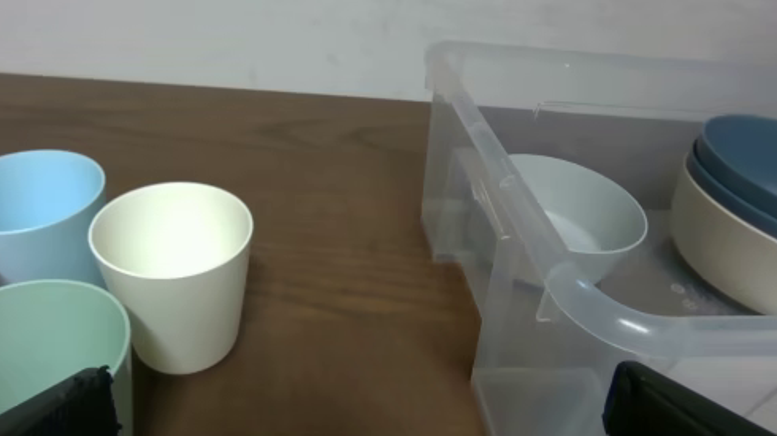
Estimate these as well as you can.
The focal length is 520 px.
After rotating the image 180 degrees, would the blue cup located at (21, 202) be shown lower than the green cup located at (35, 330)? yes
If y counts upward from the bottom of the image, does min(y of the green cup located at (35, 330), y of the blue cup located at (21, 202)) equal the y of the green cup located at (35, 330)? yes
